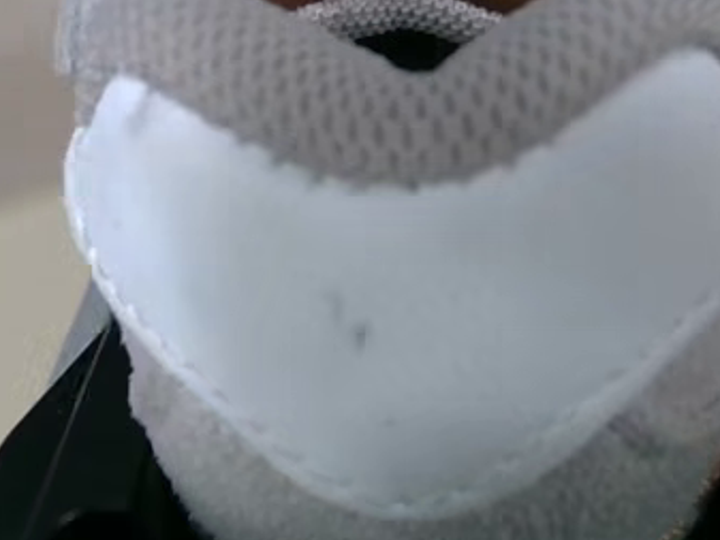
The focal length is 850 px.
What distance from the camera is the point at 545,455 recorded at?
5.3 centimetres

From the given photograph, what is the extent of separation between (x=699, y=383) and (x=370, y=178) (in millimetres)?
27

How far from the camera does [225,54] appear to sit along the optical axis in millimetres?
53

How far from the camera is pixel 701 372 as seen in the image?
2.26 inches

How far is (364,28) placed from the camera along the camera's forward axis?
0.063m

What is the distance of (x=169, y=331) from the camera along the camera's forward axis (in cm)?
5.5

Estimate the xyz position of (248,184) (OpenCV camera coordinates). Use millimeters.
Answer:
(-7, -5, 52)

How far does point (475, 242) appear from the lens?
0.052m

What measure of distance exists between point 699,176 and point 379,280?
2.2 centimetres

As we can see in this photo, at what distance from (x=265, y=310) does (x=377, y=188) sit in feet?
0.035

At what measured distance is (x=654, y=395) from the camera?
5.5 cm

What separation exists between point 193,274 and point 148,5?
18 millimetres

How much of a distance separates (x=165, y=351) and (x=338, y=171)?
17mm

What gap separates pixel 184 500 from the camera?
6.2 cm

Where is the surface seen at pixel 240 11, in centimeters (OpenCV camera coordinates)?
(-0.8, -1.7, 5.4)

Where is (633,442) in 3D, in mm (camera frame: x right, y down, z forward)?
(18, 11, 56)

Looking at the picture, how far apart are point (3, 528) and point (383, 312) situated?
0.107 ft

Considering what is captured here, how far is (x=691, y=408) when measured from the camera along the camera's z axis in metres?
0.058
